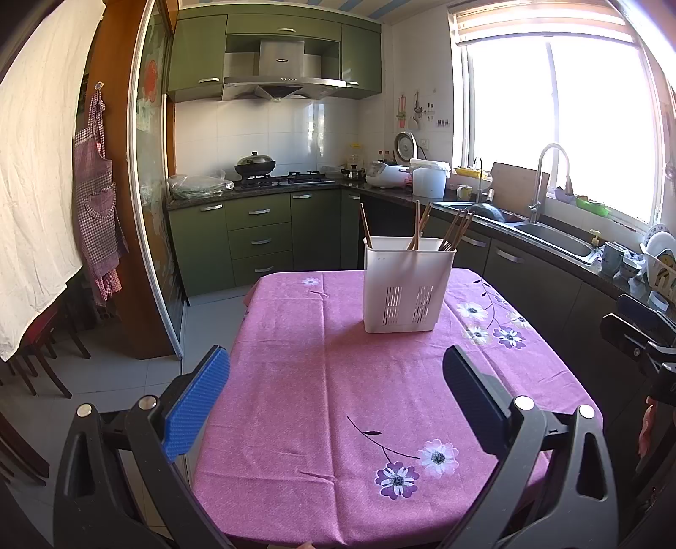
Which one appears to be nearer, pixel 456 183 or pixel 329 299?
pixel 329 299

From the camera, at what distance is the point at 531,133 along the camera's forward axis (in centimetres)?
103.9

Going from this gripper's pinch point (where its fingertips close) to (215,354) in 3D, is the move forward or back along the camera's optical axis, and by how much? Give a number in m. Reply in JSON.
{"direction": "back", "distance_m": 0.030}

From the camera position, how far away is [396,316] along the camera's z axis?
0.430 metres

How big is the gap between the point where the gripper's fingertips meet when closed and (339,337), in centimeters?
31.8

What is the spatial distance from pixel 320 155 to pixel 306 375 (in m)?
2.304

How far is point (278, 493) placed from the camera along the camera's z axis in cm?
19.6

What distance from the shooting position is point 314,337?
1.446ft

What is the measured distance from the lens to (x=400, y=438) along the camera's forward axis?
26.1 cm

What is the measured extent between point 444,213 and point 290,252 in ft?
4.079

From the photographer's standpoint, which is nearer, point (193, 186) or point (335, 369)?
point (335, 369)

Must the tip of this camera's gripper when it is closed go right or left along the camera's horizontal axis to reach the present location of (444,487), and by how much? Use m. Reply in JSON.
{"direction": "right", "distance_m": 0.118}

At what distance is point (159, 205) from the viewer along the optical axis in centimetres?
130.4

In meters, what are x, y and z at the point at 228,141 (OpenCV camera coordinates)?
(-0.910, -1.153, 1.864)

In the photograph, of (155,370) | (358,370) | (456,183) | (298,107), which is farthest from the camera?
(298,107)

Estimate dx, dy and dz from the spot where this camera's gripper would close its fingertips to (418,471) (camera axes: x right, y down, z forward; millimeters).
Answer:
(93, 181, 87)

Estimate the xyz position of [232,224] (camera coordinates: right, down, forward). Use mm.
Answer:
(-715, -359, 1683)

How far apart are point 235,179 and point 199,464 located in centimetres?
221.6

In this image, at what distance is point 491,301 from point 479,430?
0.557m

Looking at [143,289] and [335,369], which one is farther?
[143,289]

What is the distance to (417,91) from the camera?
1.591 metres

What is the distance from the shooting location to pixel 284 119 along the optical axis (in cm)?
199.2

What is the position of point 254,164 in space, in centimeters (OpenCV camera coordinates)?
(-59.1, -81.7, 169.8)

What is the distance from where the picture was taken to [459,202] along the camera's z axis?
128.8 cm

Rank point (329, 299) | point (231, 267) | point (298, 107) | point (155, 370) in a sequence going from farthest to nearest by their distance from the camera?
point (298, 107) → point (231, 267) → point (155, 370) → point (329, 299)

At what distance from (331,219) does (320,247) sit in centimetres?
23.9

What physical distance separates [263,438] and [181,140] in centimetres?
228.9
